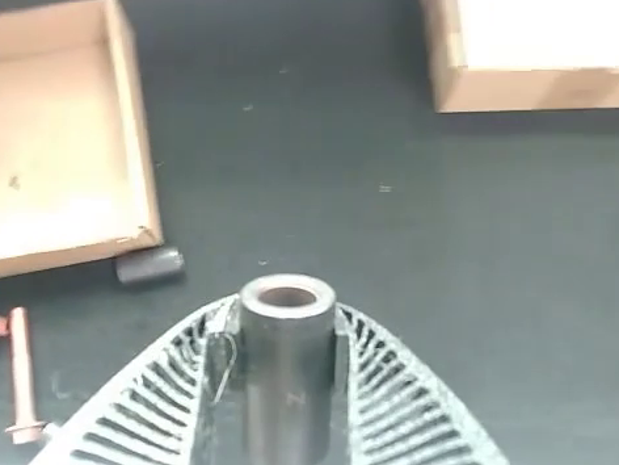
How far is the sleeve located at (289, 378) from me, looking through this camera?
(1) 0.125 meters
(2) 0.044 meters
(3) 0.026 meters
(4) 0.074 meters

(1)

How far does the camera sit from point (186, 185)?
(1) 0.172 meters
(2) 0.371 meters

(2)

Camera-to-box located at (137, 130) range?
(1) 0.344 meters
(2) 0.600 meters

(1)

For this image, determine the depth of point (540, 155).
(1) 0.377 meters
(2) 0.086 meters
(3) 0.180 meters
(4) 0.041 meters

(1)

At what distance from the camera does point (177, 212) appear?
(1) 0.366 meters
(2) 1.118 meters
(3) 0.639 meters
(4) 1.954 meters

(1)

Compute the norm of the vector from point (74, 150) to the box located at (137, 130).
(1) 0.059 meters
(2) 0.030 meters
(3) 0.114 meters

(1)

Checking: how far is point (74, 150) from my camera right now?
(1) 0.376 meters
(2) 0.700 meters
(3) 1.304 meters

(1)

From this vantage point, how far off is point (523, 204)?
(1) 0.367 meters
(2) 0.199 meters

(1)

